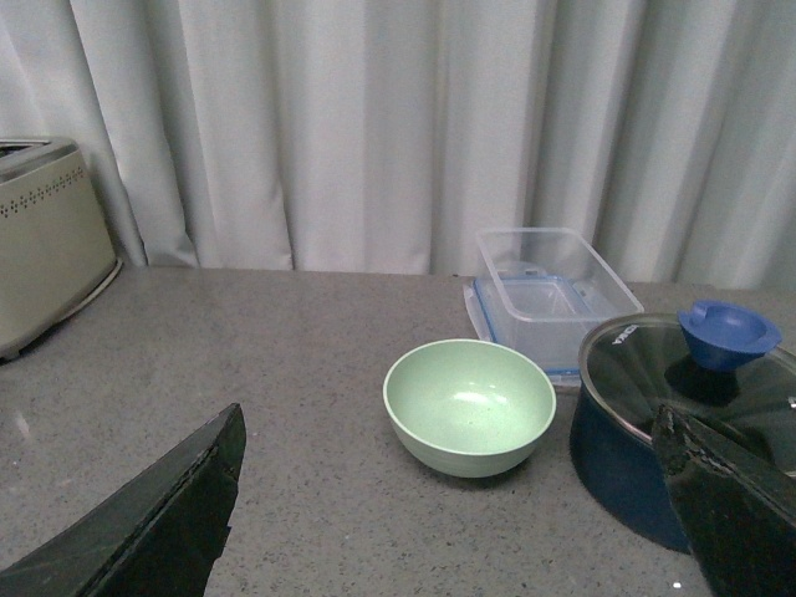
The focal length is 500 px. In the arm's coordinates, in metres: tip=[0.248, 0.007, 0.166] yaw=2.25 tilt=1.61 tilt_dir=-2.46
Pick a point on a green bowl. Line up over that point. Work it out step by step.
Green bowl: pixel (469, 404)
Where the gripper would land: below the picture
Error right in the picture ≈ 0.049 m
Error up in the picture ≈ 0.278 m
Picture right, in the arm's axes = (cos(yaw), sin(yaw)) = (cos(2.25), sin(2.25)) = (-0.628, 0.778)
Picture up, in the arm's axes = (-sin(yaw), cos(yaw)) = (-0.778, -0.628)
Move = error right × picture right + error up × picture up = 0.049 × (-0.628, 0.778) + 0.278 × (-0.778, -0.628) = (-0.247, -0.136) m
New position = tip + move = (0.248, 0.007) + (-0.247, -0.136) = (0.001, -0.129) m
Distance to move = √((-0.247)² + (-0.136)²) = 0.282 m
Lined up before moving (within 0.02 m)? 0.282 ≥ 0.02, so no
